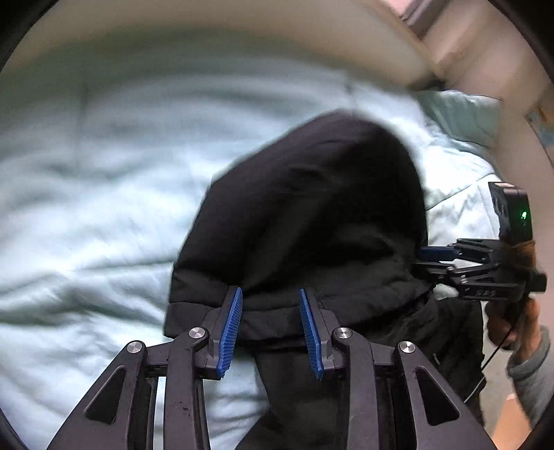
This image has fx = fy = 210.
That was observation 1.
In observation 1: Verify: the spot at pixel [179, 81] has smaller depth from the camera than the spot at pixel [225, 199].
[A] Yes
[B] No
B
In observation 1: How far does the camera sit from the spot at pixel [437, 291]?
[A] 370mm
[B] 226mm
B
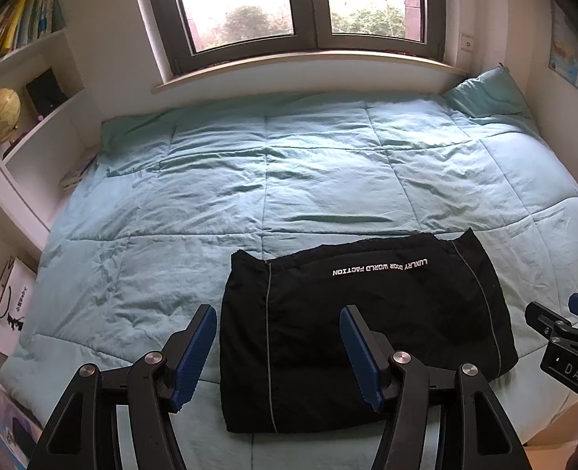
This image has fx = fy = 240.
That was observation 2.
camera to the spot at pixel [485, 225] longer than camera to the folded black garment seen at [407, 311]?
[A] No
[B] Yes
B
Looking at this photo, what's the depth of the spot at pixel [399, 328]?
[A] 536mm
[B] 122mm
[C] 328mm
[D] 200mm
C
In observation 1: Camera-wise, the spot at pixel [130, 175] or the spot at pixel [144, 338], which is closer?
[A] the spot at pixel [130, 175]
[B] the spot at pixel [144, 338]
B
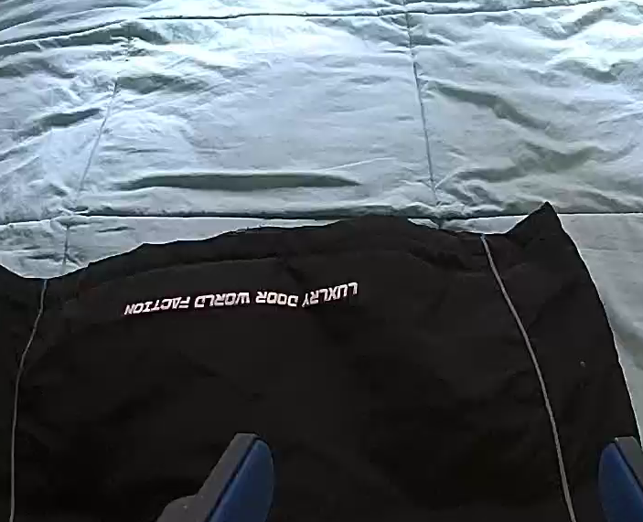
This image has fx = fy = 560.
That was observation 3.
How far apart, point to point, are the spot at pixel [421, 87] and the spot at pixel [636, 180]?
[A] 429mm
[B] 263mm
B
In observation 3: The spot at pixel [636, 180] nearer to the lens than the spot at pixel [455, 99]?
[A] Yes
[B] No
A
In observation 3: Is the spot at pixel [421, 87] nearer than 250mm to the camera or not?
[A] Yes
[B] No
B
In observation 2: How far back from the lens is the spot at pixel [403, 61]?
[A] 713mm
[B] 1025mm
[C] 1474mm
A
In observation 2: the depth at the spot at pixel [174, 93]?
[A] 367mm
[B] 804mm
B
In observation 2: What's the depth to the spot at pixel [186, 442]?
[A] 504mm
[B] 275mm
B
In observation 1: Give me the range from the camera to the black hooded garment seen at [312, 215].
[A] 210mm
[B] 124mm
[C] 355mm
B
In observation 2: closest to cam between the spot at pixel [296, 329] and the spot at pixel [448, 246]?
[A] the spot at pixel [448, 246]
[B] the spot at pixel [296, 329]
B
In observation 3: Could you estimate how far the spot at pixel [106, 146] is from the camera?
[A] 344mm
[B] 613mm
B
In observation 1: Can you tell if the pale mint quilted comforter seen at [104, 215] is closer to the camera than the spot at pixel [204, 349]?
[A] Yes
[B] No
B
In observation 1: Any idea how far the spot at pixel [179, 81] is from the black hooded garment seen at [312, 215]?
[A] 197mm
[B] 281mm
A
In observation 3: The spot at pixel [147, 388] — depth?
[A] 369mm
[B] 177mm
A
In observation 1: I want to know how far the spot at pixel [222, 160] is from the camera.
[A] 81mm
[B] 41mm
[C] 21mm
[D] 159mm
D
